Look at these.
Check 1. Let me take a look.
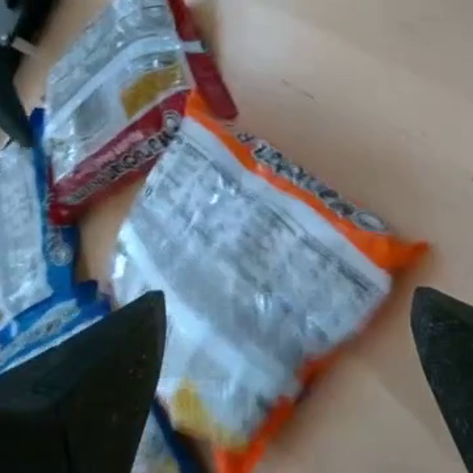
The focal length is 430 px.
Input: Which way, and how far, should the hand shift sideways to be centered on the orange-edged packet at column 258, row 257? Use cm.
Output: left by 0.8 cm
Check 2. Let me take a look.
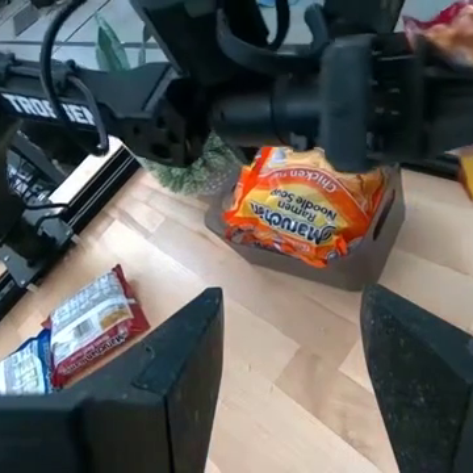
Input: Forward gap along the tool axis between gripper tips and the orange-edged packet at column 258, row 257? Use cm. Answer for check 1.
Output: 4.1 cm
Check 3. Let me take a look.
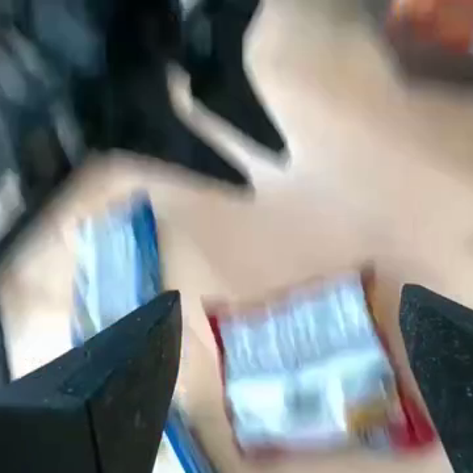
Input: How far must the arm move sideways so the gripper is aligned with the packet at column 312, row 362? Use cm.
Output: right by 2.9 cm
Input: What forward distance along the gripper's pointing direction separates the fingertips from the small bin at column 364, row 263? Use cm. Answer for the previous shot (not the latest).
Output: 27.9 cm
